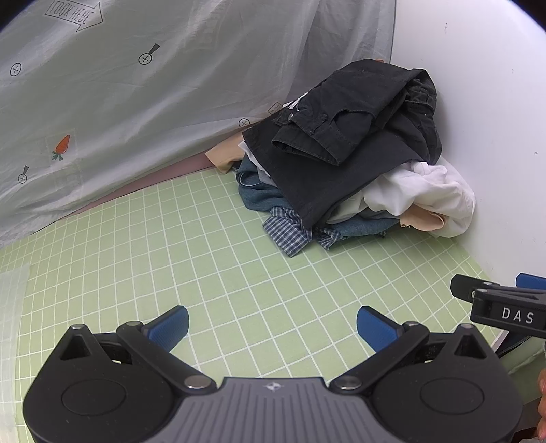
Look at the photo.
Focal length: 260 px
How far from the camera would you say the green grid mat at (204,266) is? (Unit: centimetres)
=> About 43.2 cm.
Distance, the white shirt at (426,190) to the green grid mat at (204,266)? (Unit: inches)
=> About 15.4 in.
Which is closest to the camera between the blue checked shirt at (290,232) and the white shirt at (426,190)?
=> The white shirt.
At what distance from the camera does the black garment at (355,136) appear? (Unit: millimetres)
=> About 376 mm.
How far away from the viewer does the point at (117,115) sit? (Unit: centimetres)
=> About 43.3 cm.
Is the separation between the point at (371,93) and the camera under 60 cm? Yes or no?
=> Yes.
